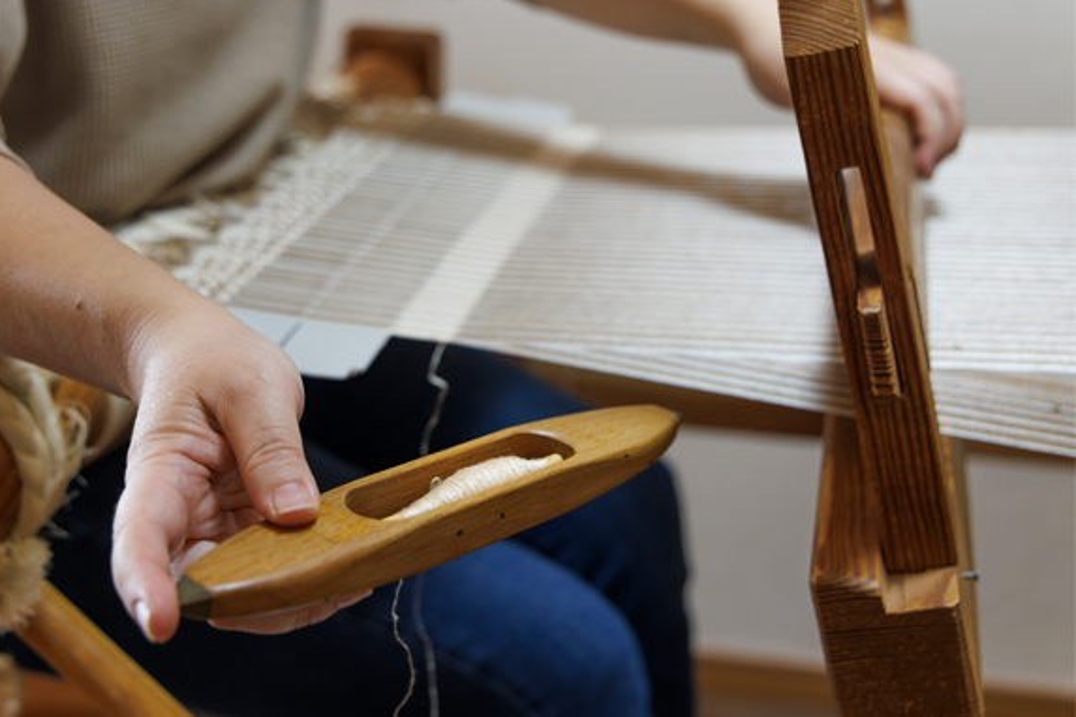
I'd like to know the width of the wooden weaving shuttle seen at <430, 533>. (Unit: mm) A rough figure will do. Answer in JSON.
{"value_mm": 49}
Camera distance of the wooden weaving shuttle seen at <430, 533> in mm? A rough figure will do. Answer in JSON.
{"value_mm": 668}
